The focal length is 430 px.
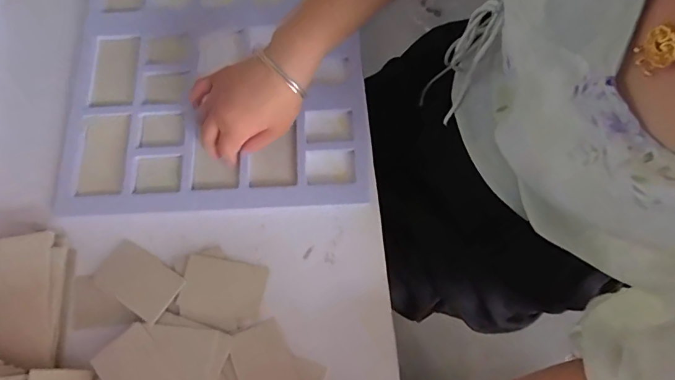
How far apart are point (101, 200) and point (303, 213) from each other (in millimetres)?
225

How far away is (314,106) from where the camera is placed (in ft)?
1.655

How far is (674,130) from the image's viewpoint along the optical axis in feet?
0.743

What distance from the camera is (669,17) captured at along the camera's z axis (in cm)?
20.9

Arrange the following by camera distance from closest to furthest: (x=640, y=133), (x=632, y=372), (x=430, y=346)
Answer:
(x=640, y=133) < (x=632, y=372) < (x=430, y=346)

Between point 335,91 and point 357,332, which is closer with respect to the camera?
point 357,332

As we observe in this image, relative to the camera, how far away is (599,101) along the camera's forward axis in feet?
0.829

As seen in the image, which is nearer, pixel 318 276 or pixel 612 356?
pixel 612 356

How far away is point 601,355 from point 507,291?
14.3 cm

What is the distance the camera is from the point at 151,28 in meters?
0.546

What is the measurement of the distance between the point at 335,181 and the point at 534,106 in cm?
22.7

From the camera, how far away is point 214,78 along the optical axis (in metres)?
0.421

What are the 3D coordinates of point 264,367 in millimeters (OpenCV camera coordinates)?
(-72, 175, 426)

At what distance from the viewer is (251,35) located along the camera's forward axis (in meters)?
0.547

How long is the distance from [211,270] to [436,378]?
879 millimetres

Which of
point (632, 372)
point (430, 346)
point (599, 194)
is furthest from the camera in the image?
point (430, 346)

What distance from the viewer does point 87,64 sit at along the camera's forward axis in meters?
0.533

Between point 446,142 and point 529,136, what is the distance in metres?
0.198

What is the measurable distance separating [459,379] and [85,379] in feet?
3.113

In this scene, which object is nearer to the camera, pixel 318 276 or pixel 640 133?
pixel 640 133

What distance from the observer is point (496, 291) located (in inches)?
19.59

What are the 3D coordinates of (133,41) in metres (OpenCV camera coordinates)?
(-0.259, -0.189, 0.548)

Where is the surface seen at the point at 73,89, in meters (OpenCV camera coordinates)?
(-0.320, -0.122, 0.523)
